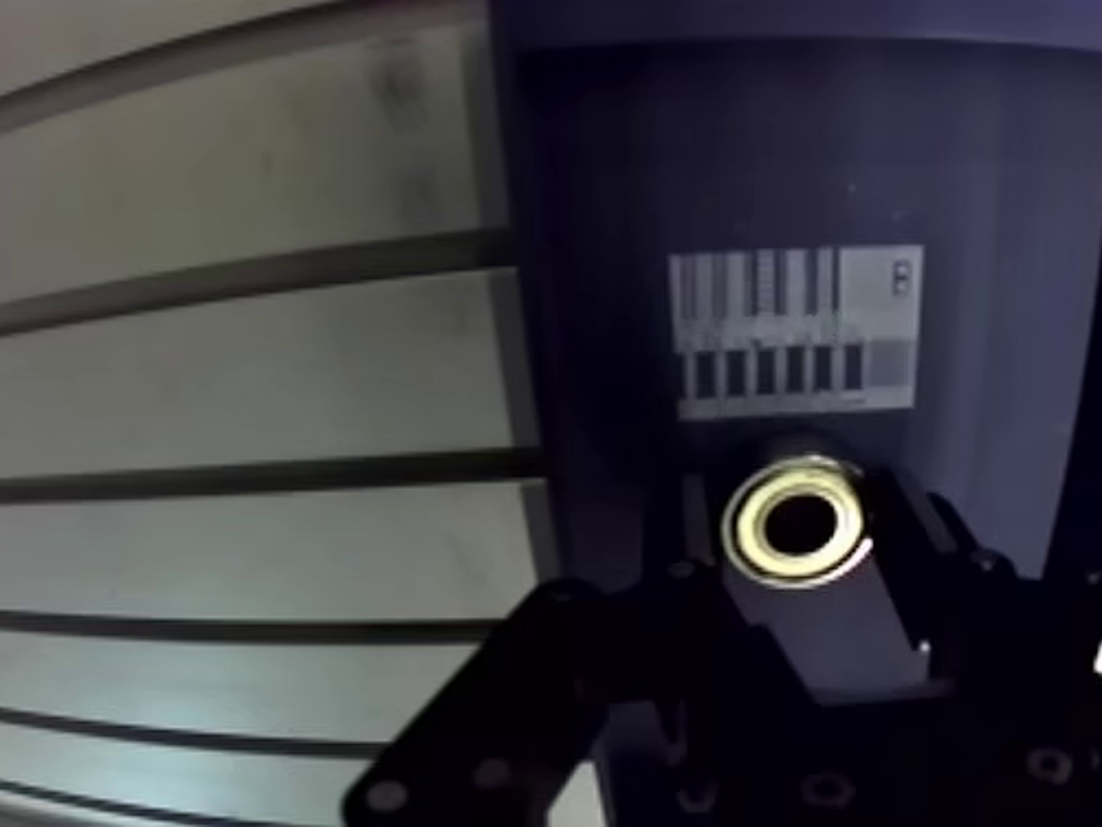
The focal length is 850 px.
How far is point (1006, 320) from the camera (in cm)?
16.5
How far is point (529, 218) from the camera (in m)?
0.13
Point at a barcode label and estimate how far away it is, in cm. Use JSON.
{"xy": [795, 320], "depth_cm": 16.4}
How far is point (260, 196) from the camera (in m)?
0.16
